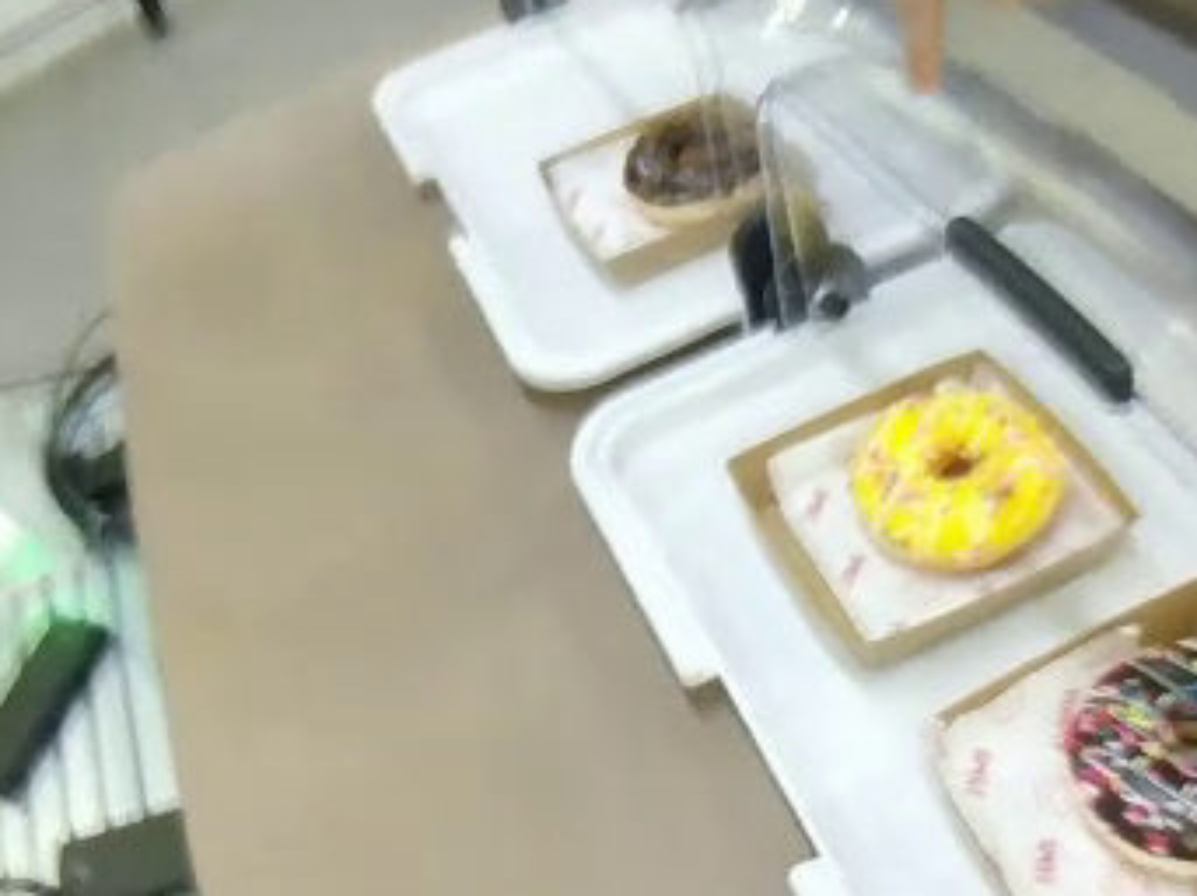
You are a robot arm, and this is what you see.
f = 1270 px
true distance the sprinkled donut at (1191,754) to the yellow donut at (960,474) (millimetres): 182
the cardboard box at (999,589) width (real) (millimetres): 143
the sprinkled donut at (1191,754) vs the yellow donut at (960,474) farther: yellow donut
